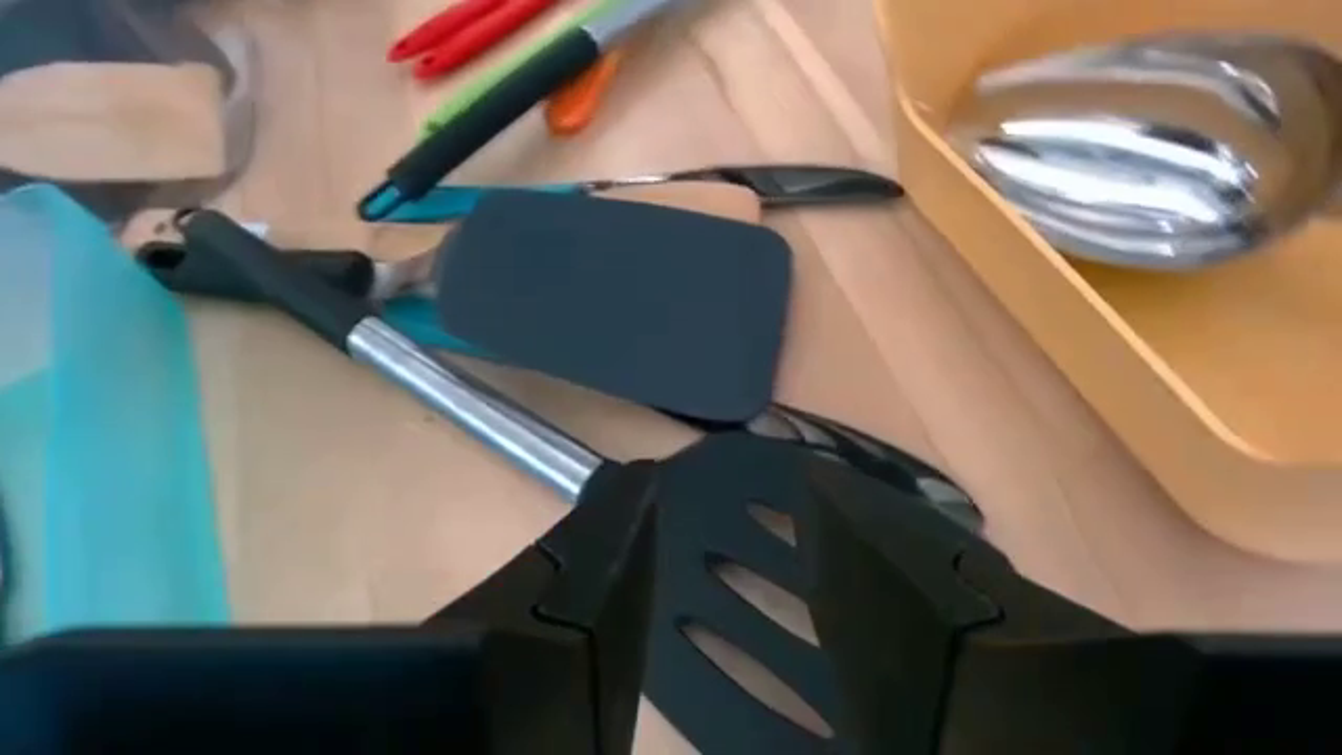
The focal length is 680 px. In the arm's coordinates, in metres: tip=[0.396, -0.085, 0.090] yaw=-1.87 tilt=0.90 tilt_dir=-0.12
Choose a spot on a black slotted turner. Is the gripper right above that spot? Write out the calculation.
Black slotted turner: at (722, 598)
Going straight down, the gripper lands at: (778, 600)
Gap right in the image ~ -0.016 m
Gap up in the image ~ 0.001 m
Image right, in the arm's axes = (cos(yaw), sin(yaw)) = (cos(-1.87), sin(-1.87)) = (-0.295, -0.956)
Image up, in the arm's axes = (-sin(yaw), cos(yaw)) = (0.956, -0.295)
Move = gap right * image right + gap up * image up = -0.016 * (-0.295, -0.956) + 0.001 * (0.956, -0.295) = (0.006, 0.015) m
Goal = tip + move = (0.396, -0.085) + (0.006, 0.015) = (0.402, -0.070) m
Distance to move = sqrt(0.006**2 + 0.015**2) = 0.016 m
Lined up (within 0.02 m)? 0.016 < 0.02, so yes
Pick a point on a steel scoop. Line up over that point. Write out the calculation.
Steel scoop: at (1135, 145)
Going straight down, the gripper lands at: (778, 600)
Gap right in the image ~ 0.117 m
Gap up in the image ~ 0.121 m
Image right, in the arm's axes = (cos(yaw), sin(yaw)) = (cos(-1.87), sin(-1.87)) = (-0.295, -0.956)
Image up, in the arm's axes = (-sin(yaw), cos(yaw)) = (0.956, -0.295)
Move = gap right * image right + gap up * image up = 0.117 * (-0.295, -0.956) + 0.121 * (0.956, -0.295) = (0.081, -0.148) m
Goal = tip + move = (0.396, -0.085) + (0.081, -0.148) = (0.477, -0.233) m
Distance to move = sqrt(0.081**2 + (-0.148)**2) = 0.169 m
Lined up before the move (within 0.02 m)? 0.169 >= 0.02, so no
